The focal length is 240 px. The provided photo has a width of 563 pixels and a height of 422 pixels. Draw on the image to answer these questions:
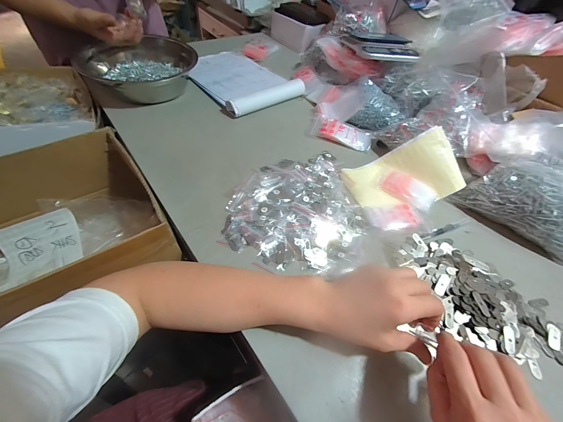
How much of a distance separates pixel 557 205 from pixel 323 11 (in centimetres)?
85.3

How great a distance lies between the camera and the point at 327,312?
260 millimetres

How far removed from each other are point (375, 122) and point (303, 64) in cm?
30.9

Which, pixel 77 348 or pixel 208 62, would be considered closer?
pixel 77 348

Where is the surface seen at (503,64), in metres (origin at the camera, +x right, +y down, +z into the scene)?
(0.470, -0.310, 0.509)

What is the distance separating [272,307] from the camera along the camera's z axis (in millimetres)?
264

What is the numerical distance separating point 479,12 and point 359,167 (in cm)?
54.1

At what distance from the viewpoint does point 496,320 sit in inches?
12.76

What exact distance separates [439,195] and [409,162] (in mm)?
87

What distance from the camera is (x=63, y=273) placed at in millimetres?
271

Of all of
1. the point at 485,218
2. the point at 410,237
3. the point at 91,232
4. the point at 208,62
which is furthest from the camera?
the point at 208,62

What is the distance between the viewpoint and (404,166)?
1.565 feet

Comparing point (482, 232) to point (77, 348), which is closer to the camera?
point (77, 348)

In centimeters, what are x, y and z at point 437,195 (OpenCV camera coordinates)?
(30.6, -3.1, 47.2)

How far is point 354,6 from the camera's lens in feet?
2.15

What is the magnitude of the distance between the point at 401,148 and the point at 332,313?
1.194 ft

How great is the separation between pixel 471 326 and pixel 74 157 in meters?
0.68

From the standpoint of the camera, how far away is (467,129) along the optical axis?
502 mm

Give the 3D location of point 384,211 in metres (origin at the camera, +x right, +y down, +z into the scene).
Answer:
(0.177, 0.001, 0.412)

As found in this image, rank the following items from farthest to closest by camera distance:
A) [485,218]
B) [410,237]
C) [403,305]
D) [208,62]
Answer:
[208,62], [485,218], [410,237], [403,305]

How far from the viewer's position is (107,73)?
1.787ft

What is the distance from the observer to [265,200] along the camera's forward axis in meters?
0.40

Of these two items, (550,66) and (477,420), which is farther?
(550,66)
